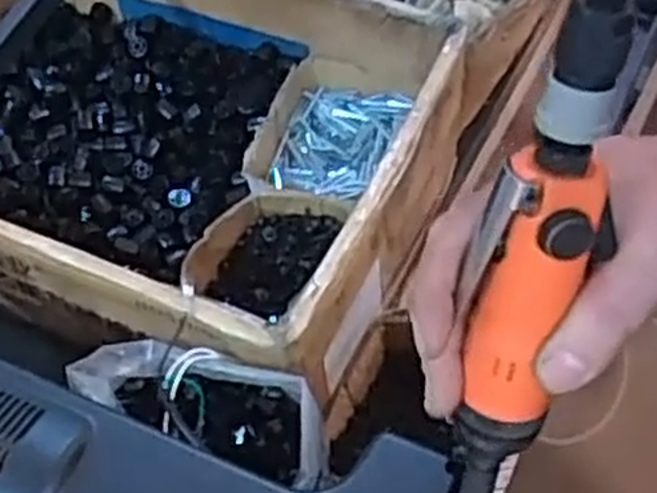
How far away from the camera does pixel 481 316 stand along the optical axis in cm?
40.5

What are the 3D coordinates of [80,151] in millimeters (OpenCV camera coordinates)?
(-240, -92, 931)

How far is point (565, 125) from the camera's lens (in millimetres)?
353

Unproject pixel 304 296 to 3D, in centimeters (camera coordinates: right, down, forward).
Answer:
(-1.7, 3.5, 68.4)

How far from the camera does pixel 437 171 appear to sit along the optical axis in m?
0.864

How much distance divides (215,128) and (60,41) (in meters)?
0.210

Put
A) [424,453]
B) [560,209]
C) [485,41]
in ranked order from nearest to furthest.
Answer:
[560,209], [424,453], [485,41]

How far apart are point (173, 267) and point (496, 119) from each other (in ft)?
1.207

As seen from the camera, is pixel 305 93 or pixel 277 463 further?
pixel 305 93

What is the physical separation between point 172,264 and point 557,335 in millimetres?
516

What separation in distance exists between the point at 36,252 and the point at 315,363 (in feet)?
0.742

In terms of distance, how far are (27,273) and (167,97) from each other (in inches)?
10.56

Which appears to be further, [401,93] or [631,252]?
[401,93]

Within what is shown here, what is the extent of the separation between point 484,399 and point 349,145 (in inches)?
21.17

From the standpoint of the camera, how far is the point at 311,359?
71.2cm

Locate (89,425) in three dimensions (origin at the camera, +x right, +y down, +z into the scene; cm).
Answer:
(-14.4, 10.8, 57.9)

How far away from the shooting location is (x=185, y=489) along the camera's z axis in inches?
21.90

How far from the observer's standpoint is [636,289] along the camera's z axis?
0.390 m

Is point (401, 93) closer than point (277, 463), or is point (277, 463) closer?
point (277, 463)

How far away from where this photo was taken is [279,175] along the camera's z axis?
92.3 centimetres

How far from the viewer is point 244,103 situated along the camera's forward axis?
928mm

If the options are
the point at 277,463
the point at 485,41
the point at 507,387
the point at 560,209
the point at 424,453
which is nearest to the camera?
the point at 560,209

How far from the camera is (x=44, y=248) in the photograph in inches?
28.37
